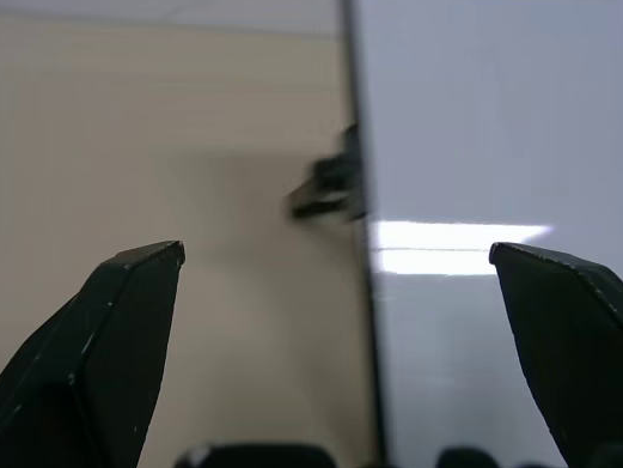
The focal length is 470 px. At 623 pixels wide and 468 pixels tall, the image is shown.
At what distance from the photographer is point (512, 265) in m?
0.097

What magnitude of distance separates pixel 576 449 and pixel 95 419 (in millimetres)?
73

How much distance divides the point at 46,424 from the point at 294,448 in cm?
3.1

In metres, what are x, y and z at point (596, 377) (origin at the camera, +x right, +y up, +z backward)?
(0.042, -0.021, -0.071)

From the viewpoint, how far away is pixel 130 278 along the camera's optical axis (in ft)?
0.244

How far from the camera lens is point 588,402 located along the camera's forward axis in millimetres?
73

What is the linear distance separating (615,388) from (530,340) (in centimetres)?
2.2

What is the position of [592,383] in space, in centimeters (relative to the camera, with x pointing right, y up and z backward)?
(4.2, -2.3, -7.2)

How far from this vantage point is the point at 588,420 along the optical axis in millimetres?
73

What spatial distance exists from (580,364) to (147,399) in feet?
0.231

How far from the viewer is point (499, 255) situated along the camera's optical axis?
0.104 metres

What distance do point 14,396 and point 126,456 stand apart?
0.023m

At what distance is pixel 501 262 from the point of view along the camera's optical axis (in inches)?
4.02

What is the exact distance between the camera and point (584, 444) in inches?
2.94

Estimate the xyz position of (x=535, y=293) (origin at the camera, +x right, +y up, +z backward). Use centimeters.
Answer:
(4.1, -1.1, -8.8)

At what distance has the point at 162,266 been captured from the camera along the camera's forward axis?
0.291ft

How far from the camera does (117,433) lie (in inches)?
2.70

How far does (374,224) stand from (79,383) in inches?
4.42
